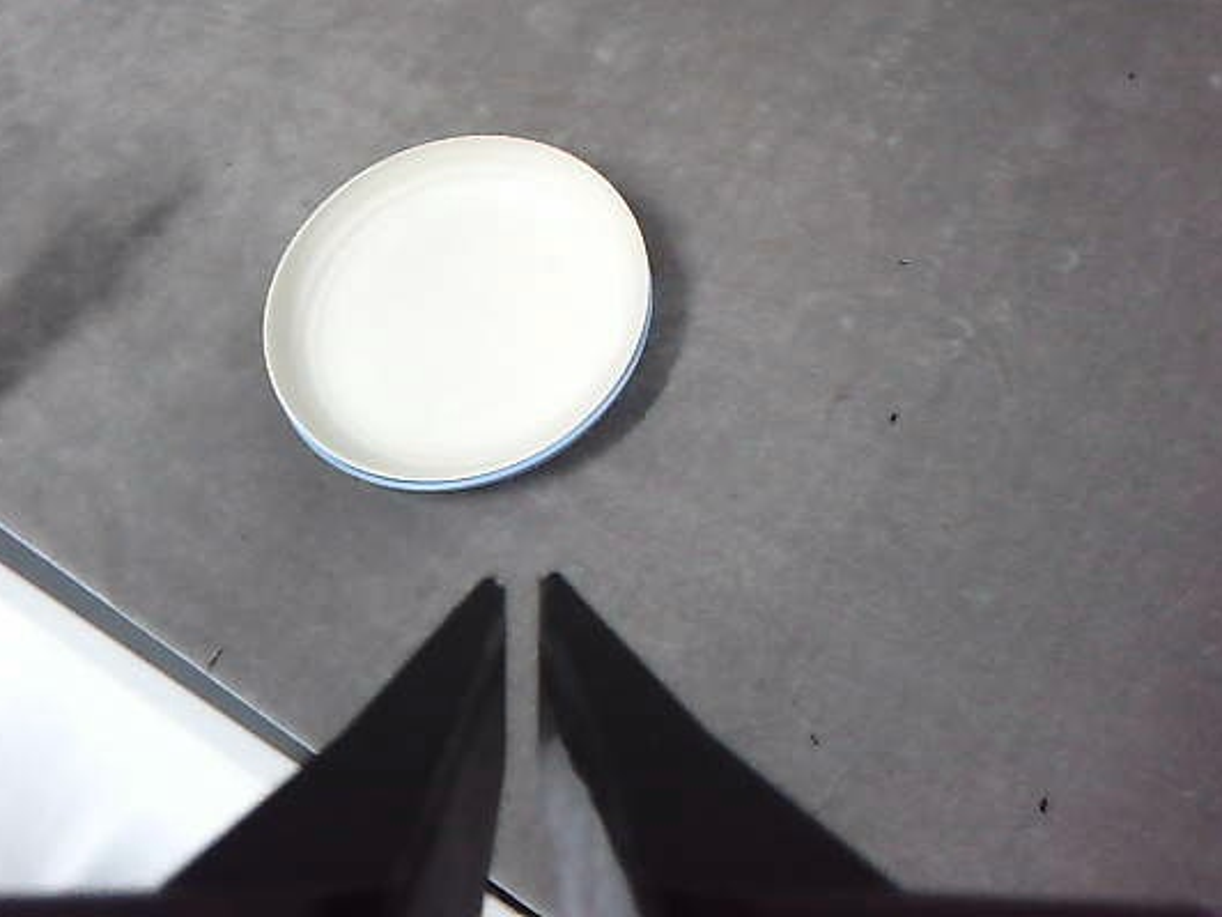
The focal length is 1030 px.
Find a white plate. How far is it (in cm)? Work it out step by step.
Pixel: (458, 306)
Edges: (265, 352), (650, 275)
Span in the image = sqrt((650 - 265)^2 + (352 - 275)^2) = 393 px
Real span: about 20.2 cm
Depth = focal length * real span / span in the image = 1030 * 20.2 / 393 = 52.9 cm
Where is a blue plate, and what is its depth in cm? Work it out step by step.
Pixel: (619, 382)
Edges: (267, 377), (646, 251)
Span in the image = sqrt((646 - 267)^2 + (377 - 251)^2) = 399 px
Real span: about 20.2 cm
Depth = focal length * real span / span in the image = 1030 * 20.2 / 399 = 52.1 cm
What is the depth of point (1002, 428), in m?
0.46
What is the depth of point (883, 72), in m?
0.58
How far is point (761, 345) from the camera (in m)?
0.51
